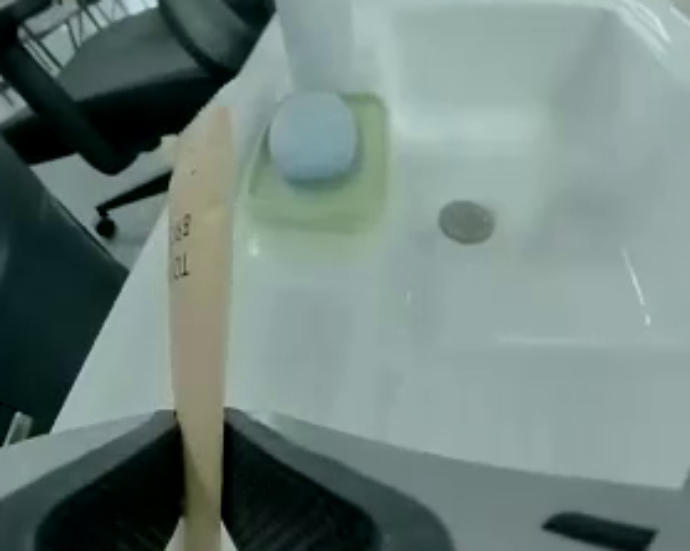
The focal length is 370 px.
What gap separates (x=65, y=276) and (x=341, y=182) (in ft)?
0.864

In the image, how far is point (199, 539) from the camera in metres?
0.109

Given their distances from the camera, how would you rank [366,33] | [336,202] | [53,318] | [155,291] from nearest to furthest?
[155,291] < [336,202] < [53,318] < [366,33]

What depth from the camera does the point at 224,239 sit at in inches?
3.87

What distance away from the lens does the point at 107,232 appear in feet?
2.892

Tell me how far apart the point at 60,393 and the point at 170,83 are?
0.382m

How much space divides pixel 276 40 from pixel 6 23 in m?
0.294

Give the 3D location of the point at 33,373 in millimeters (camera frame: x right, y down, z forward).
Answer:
(-243, 92, 232)

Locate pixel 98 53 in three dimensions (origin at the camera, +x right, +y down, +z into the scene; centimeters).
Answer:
(-41.3, -40.7, 49.7)

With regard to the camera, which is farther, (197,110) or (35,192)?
(197,110)

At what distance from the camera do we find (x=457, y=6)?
1.280 ft

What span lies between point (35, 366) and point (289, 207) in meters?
0.247

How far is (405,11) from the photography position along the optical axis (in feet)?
1.284

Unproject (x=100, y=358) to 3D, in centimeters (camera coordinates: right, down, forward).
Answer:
(-10.8, 4.3, 14.7)

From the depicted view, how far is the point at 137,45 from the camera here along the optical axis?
47.3cm

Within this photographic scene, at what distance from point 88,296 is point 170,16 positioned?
0.326m

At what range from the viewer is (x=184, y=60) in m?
0.403

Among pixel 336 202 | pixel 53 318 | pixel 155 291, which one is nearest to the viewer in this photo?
pixel 155 291

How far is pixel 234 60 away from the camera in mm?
386

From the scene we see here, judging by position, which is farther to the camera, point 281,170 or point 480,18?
point 480,18

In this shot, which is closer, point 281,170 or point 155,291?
point 155,291

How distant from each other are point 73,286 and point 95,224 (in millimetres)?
723

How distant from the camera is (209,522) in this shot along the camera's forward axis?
0.108m
